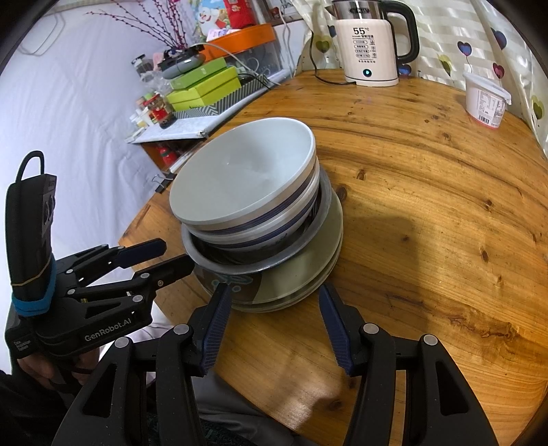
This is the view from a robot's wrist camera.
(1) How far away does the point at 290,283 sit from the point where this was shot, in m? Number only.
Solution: 0.148
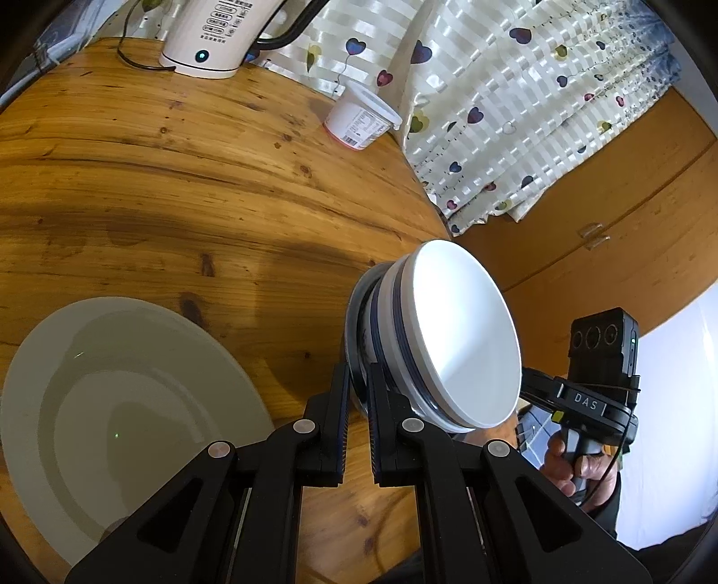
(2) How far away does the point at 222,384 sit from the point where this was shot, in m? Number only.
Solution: 0.120
